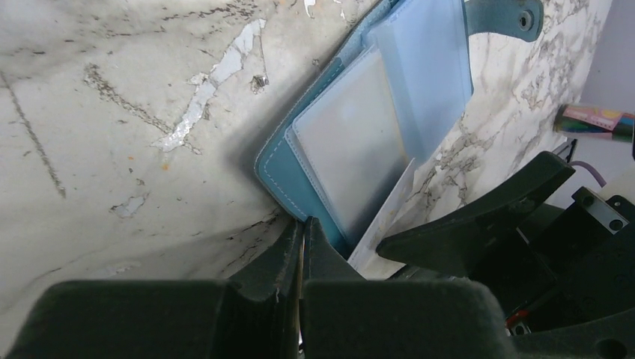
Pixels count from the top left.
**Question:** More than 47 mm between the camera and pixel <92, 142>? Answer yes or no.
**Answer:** yes

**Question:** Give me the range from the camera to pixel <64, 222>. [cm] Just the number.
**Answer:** 8.8

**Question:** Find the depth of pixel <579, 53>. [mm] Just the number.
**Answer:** 451

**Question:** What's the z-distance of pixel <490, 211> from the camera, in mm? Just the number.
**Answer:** 194

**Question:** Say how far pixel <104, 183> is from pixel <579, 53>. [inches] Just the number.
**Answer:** 23.1

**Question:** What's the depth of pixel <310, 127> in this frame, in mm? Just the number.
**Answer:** 128

